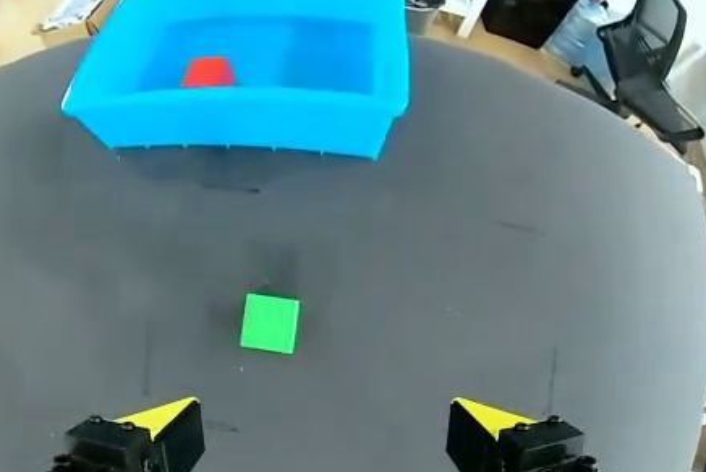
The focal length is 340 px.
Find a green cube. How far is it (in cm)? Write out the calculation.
Pixel: (271, 318)
Endpoints: (242, 320), (297, 327)
Span in the image = sqrt((297 - 242)^2 + (327 - 320)^2) = 55 px
True span ≈ 3.0 cm
Distance = focal length * true span / span in the image = 340 * 3.0 / 55 = 18.5 cm
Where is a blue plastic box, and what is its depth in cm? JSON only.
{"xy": [306, 28], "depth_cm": 23.8}
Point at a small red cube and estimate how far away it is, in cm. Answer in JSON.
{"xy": [206, 72], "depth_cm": 19.6}
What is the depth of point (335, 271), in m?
0.217
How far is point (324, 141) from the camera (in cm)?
21.2
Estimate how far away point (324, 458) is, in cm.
20.2
